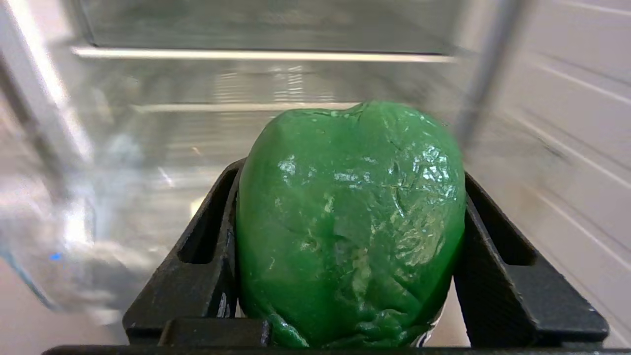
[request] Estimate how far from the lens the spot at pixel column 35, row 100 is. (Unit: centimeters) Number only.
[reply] 34.9
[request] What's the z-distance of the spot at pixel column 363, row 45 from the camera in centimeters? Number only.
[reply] 40.8
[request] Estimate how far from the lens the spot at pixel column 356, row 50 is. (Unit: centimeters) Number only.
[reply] 41.0
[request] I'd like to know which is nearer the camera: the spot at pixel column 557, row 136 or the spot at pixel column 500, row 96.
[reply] spot at pixel column 557, row 136
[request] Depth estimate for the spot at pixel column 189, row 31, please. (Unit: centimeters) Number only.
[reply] 36.4
